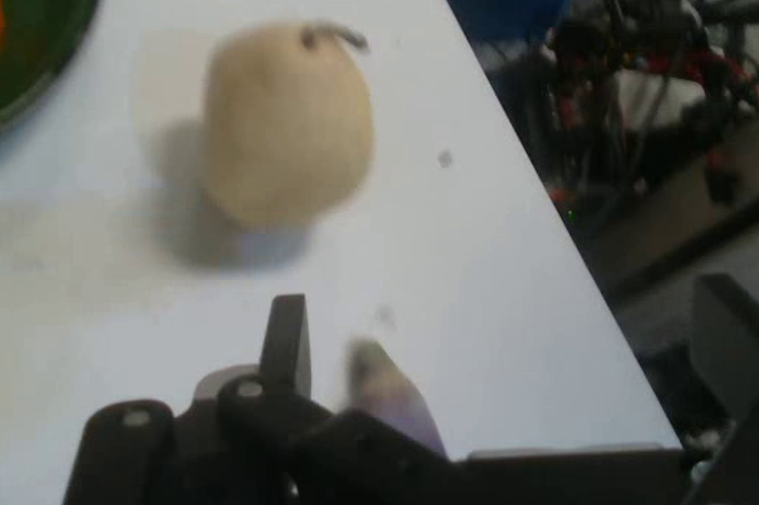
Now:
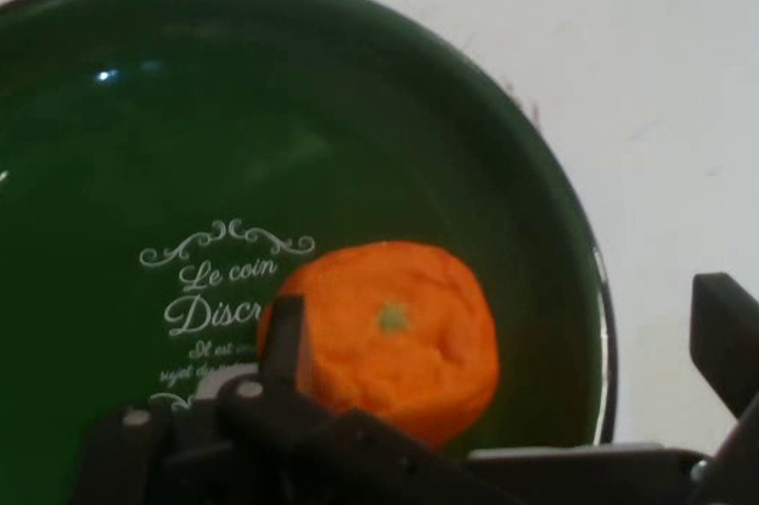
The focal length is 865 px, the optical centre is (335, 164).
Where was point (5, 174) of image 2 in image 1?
out of view
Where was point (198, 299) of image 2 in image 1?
out of view
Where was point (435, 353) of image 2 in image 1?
out of view
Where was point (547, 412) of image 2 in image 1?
[43, 42]
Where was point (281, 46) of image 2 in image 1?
out of view
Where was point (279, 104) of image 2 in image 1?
out of view
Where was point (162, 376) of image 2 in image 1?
out of view
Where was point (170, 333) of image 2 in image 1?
out of view
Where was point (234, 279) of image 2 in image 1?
out of view
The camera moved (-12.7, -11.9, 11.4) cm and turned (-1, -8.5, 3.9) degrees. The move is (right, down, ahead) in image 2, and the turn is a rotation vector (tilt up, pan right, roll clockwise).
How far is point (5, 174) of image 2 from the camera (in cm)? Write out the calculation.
Same point in image 1: out of view, so can't triangulate
Depth ≈ 26.6 cm
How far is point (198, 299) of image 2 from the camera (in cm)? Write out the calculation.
Same point in image 1: out of view, so can't triangulate
Depth ≈ 26.2 cm
